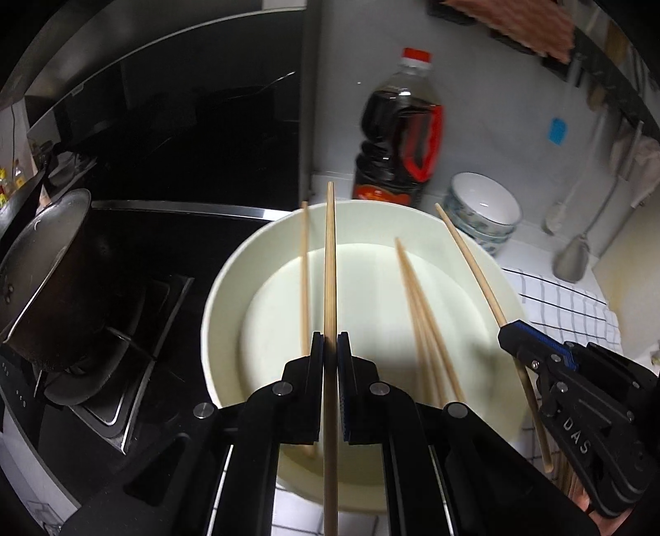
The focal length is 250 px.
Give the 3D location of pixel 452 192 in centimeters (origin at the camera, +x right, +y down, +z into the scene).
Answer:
(16.5, -11.2, 30.0)

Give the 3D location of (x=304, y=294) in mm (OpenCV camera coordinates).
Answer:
(-27, 19, 258)

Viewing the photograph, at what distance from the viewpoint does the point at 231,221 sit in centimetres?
36.3

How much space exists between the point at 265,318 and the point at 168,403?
14.0 centimetres

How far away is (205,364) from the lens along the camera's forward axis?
0.147 m

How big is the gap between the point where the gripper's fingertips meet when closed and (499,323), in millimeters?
117

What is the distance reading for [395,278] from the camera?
0.918 ft

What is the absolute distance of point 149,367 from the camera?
209mm

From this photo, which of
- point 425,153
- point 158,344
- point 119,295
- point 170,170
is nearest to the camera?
point 119,295

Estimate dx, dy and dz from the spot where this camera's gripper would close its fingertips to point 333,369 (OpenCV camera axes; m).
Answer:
(0.002, 0.012, -0.010)

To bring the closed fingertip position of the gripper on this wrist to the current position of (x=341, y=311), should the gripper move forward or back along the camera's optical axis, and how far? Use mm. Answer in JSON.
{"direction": "forward", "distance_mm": 118}

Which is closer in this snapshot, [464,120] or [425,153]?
[425,153]

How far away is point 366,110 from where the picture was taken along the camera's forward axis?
23.9 centimetres

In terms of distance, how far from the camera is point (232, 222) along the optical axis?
36.2 centimetres

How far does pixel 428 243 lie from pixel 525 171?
255 mm

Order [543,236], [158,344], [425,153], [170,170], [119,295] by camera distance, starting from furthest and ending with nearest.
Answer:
[543,236], [170,170], [425,153], [158,344], [119,295]

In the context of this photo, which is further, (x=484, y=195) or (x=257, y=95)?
(x=484, y=195)

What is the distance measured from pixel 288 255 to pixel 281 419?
0.720 ft

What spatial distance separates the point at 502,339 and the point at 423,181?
0.703 feet

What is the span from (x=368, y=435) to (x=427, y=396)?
0.162 meters

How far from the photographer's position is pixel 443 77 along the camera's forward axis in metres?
0.242

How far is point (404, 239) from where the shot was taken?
0.298m

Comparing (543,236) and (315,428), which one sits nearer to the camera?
(315,428)

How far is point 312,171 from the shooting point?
15.47 inches

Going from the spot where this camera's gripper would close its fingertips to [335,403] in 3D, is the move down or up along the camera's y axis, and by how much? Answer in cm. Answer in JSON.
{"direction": "down", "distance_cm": 2.7}

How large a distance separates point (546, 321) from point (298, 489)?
0.398m

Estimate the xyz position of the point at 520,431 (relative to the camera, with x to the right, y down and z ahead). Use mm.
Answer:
(146, 120, 124)
